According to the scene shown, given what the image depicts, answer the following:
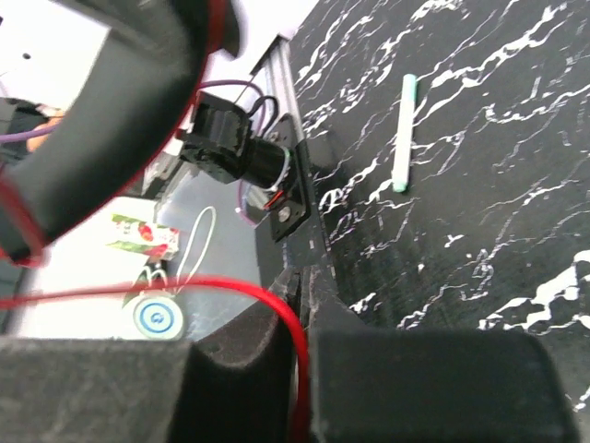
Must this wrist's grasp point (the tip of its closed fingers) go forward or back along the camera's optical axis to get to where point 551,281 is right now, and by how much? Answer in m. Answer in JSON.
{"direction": "forward", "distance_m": 0.086}

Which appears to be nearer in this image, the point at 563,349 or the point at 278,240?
the point at 563,349

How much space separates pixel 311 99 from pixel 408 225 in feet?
0.94

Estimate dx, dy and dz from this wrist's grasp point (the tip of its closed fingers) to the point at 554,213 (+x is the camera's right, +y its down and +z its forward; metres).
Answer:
(0.165, -0.024, 0.096)

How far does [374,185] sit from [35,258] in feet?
1.00

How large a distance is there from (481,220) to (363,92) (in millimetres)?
237

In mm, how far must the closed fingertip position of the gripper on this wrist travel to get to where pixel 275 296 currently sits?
45

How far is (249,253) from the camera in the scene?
56.9cm

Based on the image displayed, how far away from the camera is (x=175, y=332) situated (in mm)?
658

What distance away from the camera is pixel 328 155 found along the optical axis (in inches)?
18.85

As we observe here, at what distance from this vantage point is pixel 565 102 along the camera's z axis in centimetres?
26.2

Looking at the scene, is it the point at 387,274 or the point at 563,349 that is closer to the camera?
the point at 563,349

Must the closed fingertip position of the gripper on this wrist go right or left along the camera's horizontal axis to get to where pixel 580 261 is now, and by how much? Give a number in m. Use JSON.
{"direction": "right", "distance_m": 0.168}

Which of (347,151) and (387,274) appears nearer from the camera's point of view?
(387,274)

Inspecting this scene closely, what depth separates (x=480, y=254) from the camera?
0.28 metres

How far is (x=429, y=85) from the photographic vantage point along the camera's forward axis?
0.38 m

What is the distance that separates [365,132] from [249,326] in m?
0.38

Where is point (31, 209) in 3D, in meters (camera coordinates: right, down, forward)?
(-0.093, -0.004, 0.147)

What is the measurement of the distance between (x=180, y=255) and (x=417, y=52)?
579 mm

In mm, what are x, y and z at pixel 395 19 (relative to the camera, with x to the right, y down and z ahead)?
(116, -233, 455)

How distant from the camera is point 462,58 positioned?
0.35 meters

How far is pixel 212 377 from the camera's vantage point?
44 millimetres

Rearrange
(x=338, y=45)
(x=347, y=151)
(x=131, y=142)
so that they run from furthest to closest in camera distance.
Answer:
(x=338, y=45)
(x=347, y=151)
(x=131, y=142)

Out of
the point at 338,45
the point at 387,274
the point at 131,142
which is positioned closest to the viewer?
the point at 131,142

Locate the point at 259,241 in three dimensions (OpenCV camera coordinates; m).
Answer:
(-0.047, 0.027, 0.552)

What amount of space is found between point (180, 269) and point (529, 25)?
0.64 metres

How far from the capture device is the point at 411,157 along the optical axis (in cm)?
36.6
